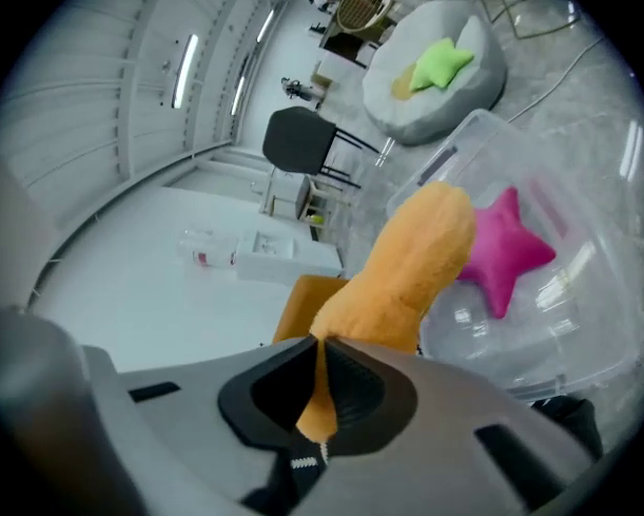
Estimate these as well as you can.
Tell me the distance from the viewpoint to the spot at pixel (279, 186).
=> approx. 6.2 ft
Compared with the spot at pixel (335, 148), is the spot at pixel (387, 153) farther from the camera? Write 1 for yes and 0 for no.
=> 0
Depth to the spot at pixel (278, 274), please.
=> approx. 4.1 ft
